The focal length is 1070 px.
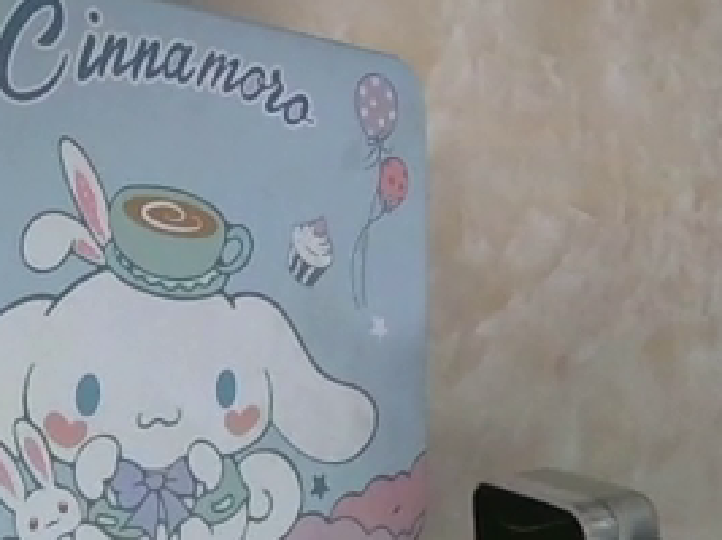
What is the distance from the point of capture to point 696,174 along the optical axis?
55.1cm

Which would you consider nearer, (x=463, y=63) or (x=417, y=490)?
(x=417, y=490)

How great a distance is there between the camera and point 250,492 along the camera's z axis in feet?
0.782

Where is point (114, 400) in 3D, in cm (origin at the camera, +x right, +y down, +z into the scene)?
(-4.9, 2.6, 21.3)

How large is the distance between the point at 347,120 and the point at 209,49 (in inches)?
1.75

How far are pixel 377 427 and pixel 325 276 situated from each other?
0.041m

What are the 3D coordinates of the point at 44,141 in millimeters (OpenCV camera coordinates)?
(-61, -25, 201)

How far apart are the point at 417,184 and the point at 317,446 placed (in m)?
0.073

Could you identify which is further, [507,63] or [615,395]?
[615,395]

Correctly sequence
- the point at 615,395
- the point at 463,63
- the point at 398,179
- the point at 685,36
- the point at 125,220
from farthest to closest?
1. the point at 685,36
2. the point at 615,395
3. the point at 463,63
4. the point at 398,179
5. the point at 125,220

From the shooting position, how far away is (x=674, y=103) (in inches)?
21.17

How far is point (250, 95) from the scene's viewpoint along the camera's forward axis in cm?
23.9

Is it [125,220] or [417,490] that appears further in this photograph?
[417,490]

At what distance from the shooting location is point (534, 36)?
453mm

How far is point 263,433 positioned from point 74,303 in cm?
5.7

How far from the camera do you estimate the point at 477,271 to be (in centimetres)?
42.0

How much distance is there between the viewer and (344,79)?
0.856ft

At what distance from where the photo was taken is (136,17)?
216mm

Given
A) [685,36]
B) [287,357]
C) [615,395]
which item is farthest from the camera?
[685,36]

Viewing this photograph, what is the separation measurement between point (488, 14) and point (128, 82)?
245 millimetres

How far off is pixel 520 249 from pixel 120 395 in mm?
256

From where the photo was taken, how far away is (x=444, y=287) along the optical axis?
0.405 metres

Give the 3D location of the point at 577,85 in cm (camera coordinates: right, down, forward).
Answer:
(9.5, -8.3, 47.7)
